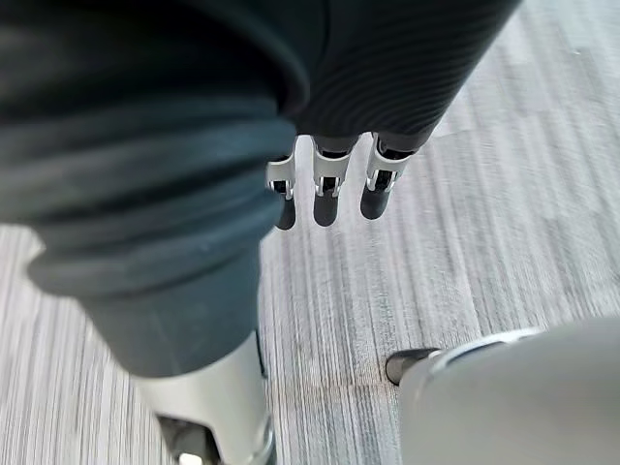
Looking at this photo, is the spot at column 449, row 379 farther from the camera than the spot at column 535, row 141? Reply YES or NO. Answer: NO.
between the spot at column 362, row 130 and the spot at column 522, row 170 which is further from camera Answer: The spot at column 522, row 170.
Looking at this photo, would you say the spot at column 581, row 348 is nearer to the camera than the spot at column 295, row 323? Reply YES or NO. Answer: YES.
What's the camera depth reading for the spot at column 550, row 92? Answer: About 553 mm.
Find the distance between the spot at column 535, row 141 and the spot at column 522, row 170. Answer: About 61 mm.
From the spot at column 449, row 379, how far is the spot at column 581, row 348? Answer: About 80 mm.
